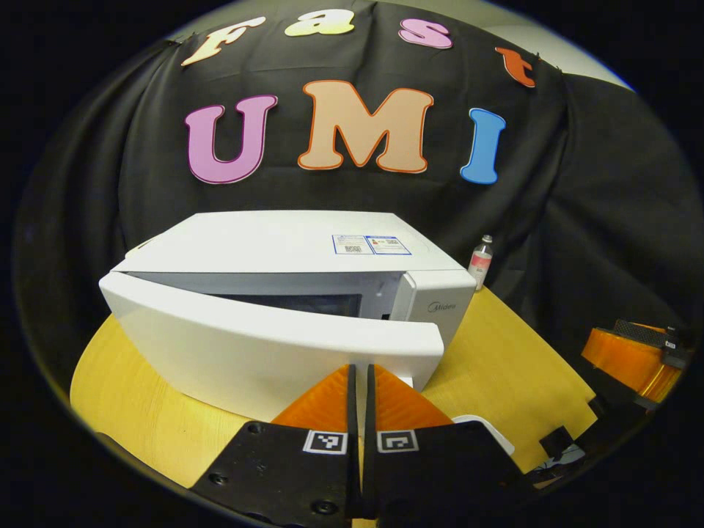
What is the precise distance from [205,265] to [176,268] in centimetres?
3.4

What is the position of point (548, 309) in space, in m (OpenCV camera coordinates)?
(0.762, 0.198, 0.655)

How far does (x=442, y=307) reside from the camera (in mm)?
209

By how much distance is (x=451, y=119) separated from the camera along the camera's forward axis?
0.496 metres

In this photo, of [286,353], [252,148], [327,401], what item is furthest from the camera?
[252,148]

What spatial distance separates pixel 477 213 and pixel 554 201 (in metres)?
0.315

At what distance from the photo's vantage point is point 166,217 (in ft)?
1.895

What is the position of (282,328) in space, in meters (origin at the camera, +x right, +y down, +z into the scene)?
(-0.042, 0.043, 0.132)

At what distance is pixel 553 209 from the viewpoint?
1.838 feet

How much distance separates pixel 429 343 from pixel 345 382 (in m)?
0.058

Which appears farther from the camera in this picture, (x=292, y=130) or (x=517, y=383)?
(x=292, y=130)

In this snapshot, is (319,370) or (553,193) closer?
(319,370)

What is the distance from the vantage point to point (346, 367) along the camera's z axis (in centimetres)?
13.0

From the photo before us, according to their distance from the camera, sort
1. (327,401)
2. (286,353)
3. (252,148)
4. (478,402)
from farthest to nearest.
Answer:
(252,148)
(478,402)
(286,353)
(327,401)

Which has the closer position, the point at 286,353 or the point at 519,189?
the point at 286,353

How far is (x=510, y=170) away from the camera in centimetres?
54.3

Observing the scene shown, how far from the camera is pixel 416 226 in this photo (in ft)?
2.105

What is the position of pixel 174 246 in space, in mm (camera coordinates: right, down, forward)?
(-219, -26, 228)

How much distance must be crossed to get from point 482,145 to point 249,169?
2.183ft

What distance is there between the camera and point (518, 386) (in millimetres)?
287

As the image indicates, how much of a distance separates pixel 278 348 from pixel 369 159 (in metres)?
0.559

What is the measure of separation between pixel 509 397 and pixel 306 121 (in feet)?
2.656

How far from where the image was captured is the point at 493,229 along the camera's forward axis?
65.5 centimetres
